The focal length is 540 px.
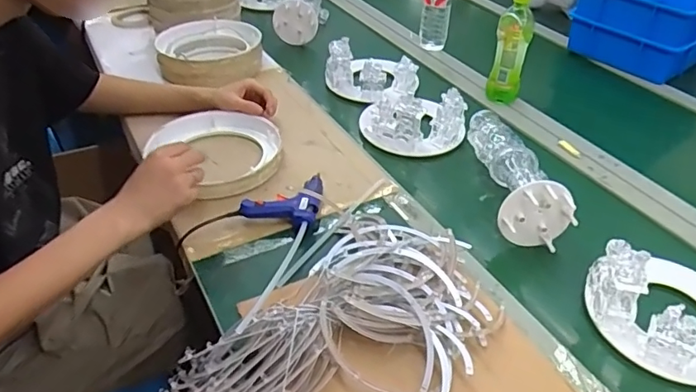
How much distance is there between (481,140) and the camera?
0.857 m

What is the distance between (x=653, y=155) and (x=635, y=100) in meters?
0.141

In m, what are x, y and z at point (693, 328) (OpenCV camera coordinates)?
(0.373, 0.143, 0.579)

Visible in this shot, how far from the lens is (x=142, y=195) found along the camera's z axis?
0.654 m

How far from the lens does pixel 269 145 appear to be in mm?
915

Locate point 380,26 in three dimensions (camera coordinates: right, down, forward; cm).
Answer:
(8.3, -42.9, 136.0)

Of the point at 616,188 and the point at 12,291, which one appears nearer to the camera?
the point at 12,291

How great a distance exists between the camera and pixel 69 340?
2.446 ft

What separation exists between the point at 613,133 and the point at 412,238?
0.859 metres

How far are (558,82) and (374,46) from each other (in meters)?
0.474

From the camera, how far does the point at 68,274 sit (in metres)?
0.597

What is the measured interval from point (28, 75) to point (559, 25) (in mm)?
1330

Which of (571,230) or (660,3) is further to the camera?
(660,3)

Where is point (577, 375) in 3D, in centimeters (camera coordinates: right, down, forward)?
(25.4, 19.8, 59.9)

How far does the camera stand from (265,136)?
36.17 inches

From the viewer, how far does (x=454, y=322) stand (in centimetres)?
61.3

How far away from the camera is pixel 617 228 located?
748mm

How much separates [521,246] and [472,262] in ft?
0.329

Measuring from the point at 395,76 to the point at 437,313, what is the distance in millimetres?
599

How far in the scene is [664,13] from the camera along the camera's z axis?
1.079m

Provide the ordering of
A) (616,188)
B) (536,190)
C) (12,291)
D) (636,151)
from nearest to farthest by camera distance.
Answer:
(12,291)
(536,190)
(616,188)
(636,151)

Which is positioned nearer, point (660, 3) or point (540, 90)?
point (660, 3)

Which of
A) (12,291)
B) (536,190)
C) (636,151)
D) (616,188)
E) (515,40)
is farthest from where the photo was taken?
(636,151)
